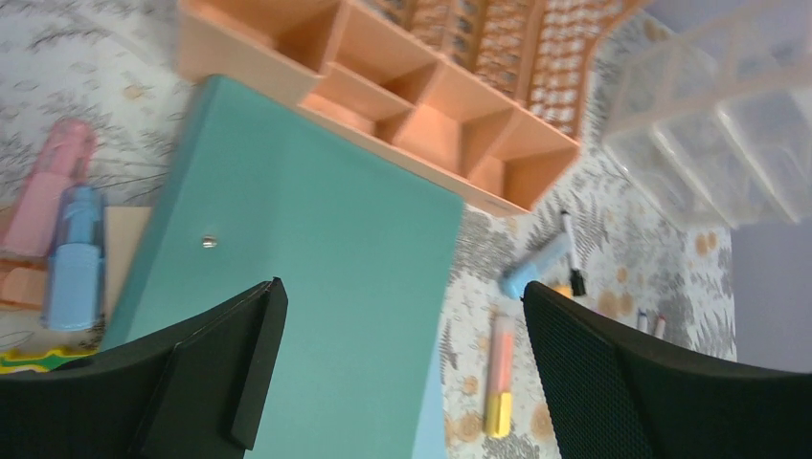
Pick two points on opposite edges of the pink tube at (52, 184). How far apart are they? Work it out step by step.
Physical size ~ 8.8 cm
Edges: (17, 255), (85, 121)
Size in the image = sqrt((85 - 17)**2 + (255 - 121)**2) = 150 px
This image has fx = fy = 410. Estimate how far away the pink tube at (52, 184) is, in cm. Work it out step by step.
Distance = focal length * physical size / size in the image = 410 * 8.8 / 150 = 24.1 cm
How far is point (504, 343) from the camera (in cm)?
41.5
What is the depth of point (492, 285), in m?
0.430
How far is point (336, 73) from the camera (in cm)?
29.8
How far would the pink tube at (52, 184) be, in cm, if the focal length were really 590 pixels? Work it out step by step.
Distance = focal length * physical size / size in the image = 590 * 8.8 / 150 = 34.6 cm
